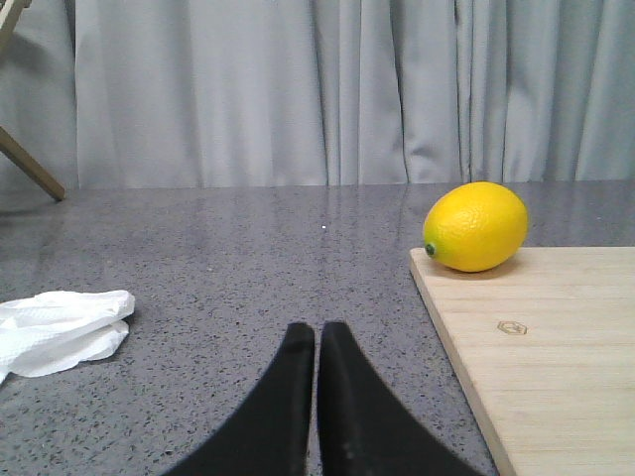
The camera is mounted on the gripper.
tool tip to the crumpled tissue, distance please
From the fingertips, the distance to the crumpled tissue comes to 0.256 m.
